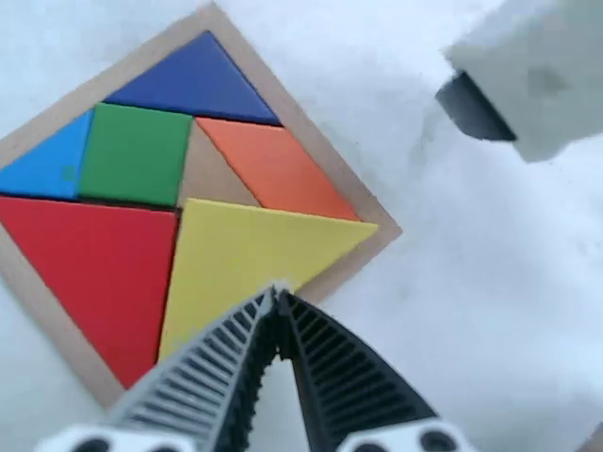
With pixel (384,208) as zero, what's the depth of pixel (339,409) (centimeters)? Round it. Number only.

-8

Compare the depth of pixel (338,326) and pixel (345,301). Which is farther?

pixel (345,301)

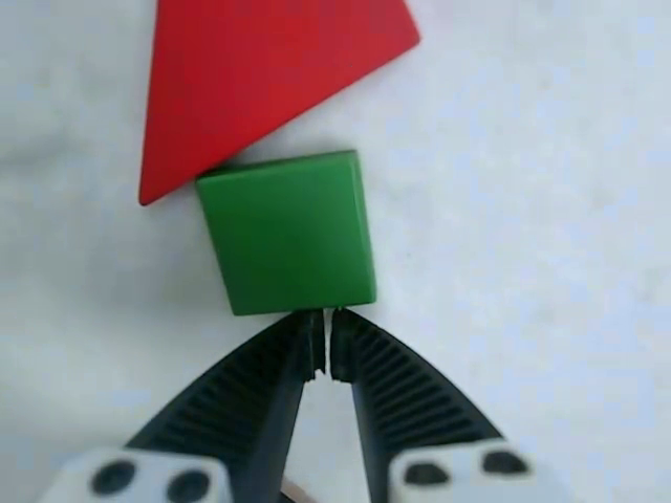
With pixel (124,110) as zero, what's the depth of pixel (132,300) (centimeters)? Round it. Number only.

2

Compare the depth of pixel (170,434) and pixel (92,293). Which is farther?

pixel (92,293)

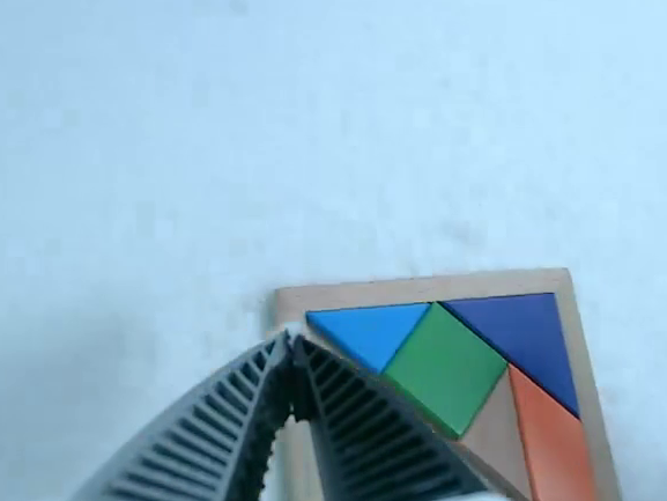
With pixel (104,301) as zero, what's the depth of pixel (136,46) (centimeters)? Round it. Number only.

3

